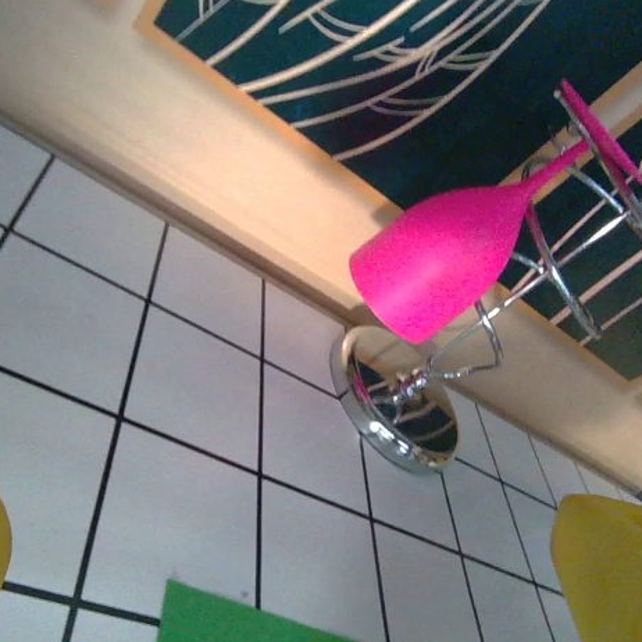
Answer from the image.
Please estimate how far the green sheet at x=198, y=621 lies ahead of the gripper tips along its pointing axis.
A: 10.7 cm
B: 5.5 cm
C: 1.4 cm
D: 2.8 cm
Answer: A
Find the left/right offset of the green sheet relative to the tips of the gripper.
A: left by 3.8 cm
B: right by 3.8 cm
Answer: A
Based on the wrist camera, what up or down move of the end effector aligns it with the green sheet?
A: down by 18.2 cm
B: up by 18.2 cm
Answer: A
